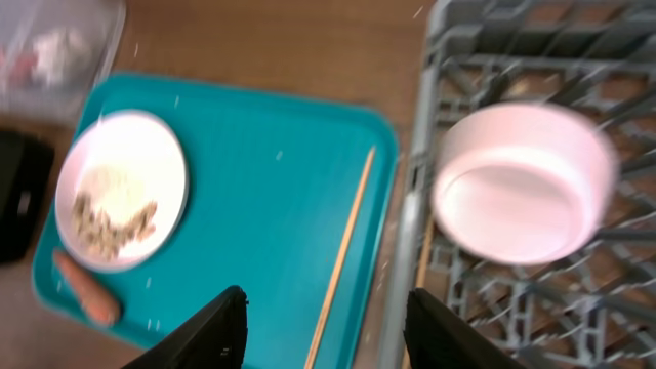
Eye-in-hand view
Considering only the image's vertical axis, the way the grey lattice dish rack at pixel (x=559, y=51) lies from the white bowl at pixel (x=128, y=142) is up.
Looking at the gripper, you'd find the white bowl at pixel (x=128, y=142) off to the left in this shot.
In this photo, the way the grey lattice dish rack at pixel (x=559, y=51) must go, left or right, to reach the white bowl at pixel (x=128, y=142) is left.
